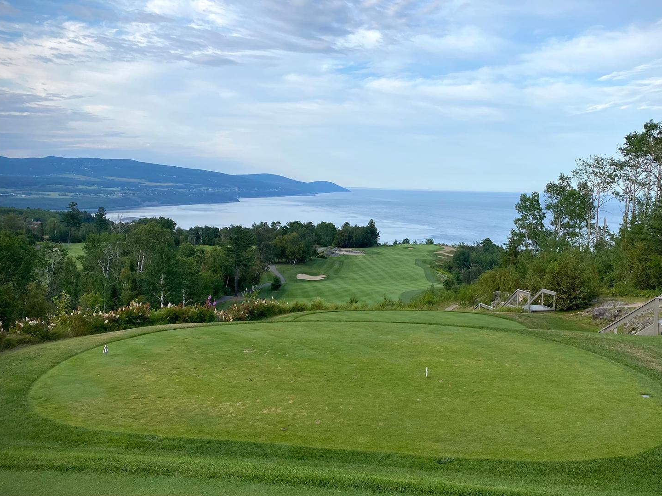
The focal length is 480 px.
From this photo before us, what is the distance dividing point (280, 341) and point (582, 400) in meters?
6.93

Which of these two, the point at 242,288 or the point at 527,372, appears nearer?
the point at 527,372

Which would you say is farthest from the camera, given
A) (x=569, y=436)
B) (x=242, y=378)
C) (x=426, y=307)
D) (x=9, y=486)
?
(x=426, y=307)

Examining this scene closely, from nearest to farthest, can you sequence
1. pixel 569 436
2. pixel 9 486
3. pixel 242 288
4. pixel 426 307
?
pixel 9 486 → pixel 569 436 → pixel 426 307 → pixel 242 288

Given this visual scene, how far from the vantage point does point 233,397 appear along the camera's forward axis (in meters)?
8.08

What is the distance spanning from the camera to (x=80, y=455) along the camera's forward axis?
19.7 feet

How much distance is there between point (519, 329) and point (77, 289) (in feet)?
155

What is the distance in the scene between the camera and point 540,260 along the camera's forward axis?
2960 cm

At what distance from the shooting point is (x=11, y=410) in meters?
7.73

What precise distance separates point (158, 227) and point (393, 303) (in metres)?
35.8

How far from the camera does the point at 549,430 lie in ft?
21.8

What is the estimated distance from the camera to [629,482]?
5.41 metres

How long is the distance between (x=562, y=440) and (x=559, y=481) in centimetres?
111

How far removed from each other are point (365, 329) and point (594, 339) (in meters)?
6.26

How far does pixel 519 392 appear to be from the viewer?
8.15 metres

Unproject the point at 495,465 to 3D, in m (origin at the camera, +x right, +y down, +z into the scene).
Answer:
(2.03, 2.69, 5.74)

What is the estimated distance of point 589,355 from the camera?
10.9m

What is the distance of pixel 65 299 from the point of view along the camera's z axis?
66.2 ft

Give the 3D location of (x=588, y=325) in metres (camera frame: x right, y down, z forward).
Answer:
(10.36, 3.12, 18.39)

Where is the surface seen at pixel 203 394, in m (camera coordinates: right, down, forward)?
(-2.12, 2.46, 8.21)

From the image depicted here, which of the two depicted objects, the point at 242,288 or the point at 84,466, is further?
the point at 242,288

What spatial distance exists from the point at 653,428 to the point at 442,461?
352cm

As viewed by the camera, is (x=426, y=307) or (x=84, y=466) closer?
(x=84, y=466)
